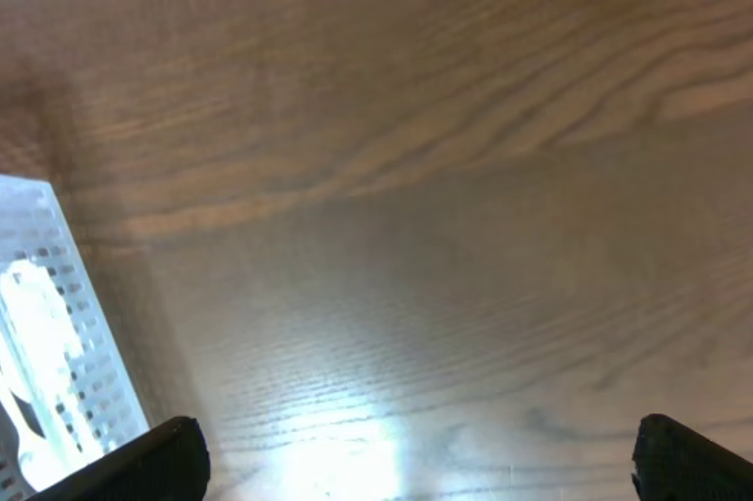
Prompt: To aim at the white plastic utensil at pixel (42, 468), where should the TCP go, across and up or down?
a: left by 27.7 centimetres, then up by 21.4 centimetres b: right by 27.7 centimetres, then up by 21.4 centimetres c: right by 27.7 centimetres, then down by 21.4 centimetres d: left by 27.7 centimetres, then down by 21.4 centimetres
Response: d: left by 27.7 centimetres, then down by 21.4 centimetres

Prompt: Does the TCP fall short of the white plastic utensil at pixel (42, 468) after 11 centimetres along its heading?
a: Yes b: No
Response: a: Yes

